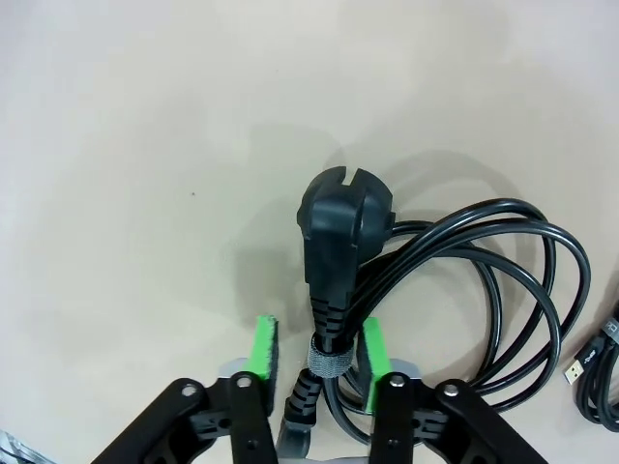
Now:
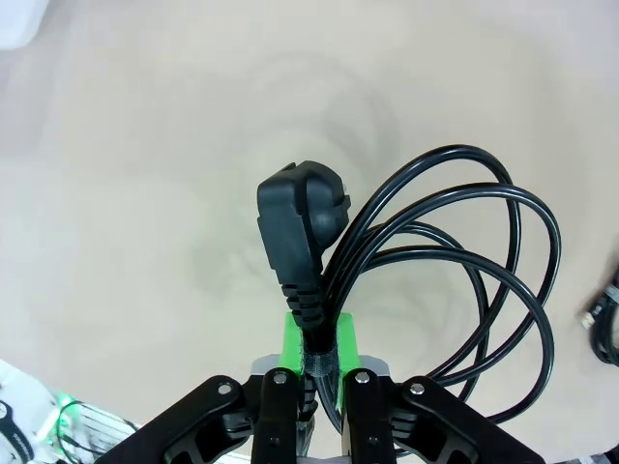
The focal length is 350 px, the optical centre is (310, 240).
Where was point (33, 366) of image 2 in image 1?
out of view
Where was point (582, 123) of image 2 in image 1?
[571, 73]
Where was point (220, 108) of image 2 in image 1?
[48, 63]
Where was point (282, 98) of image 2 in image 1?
[109, 39]
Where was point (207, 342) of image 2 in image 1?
[47, 354]
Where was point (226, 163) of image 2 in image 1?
[47, 129]
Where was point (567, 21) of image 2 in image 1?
out of view
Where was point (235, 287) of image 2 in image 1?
[60, 289]
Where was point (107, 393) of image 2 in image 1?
out of view
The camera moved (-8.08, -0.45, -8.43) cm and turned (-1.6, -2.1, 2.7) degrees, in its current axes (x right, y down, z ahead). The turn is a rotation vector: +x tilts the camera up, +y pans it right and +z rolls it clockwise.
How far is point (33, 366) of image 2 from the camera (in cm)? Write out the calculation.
In image 1: out of view, so can't triangulate
Depth ≈ 29.4 cm
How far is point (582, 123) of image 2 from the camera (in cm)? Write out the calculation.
In image 1: (571, 73)
Lens distortion: too large to triangulate
Depth ≈ 20.8 cm
